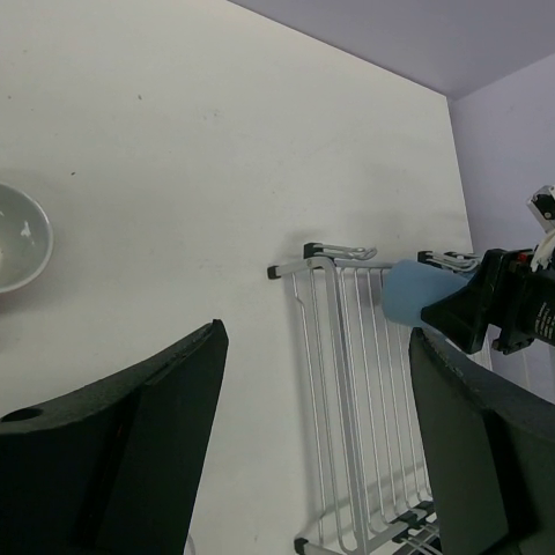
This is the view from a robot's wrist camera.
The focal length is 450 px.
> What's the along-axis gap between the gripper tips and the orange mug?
0.137 m
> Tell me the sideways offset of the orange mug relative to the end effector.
0.218 m to the left
